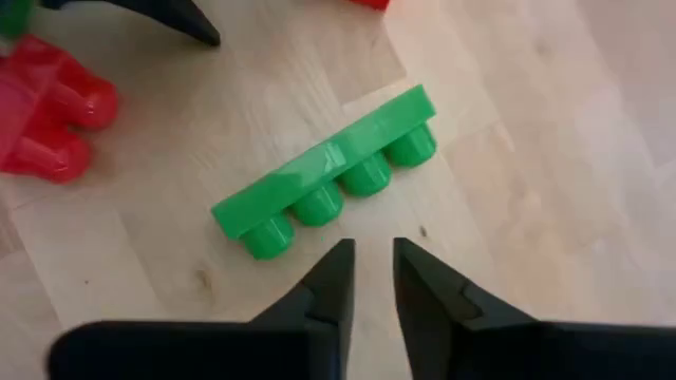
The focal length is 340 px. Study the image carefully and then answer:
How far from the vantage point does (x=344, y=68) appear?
21.1 centimetres

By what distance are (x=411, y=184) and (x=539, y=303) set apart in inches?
4.44

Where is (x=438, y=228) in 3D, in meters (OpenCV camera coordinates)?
(0.061, 0.022, 0.212)

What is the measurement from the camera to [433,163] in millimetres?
215

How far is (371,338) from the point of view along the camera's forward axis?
200 millimetres

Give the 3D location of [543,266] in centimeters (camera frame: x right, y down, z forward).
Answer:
(13.1, 4.8, 22.0)

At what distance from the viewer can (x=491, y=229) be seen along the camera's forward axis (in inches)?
8.53

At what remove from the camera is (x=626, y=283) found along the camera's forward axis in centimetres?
22.8

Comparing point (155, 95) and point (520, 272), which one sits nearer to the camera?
point (155, 95)

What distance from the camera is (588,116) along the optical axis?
0.767 feet

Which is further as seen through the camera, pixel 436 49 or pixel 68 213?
pixel 436 49

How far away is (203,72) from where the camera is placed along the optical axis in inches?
7.82

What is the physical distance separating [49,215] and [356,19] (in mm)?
208

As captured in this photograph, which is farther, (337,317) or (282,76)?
(282,76)

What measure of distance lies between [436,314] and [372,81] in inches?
6.79

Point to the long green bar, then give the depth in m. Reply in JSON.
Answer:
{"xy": [329, 174], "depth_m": 0.174}

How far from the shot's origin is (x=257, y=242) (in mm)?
172

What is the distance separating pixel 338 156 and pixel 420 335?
0.111 m
